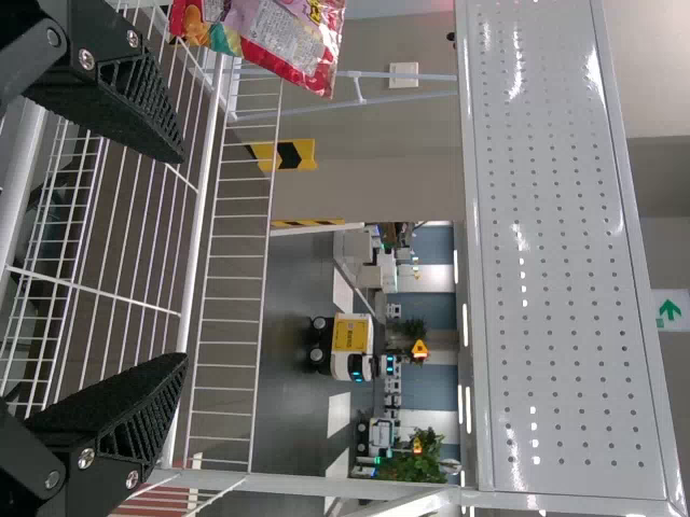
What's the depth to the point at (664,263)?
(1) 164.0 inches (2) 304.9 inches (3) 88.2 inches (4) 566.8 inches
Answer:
3
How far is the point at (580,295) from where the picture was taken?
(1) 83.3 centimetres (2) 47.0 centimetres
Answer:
2
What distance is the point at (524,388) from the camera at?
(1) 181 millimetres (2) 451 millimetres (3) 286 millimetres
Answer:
2
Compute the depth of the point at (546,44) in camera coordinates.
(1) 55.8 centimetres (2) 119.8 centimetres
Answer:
1
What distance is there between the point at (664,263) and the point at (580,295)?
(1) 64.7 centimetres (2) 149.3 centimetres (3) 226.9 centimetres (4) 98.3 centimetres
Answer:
3
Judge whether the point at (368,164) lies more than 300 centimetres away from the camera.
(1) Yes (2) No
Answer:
2
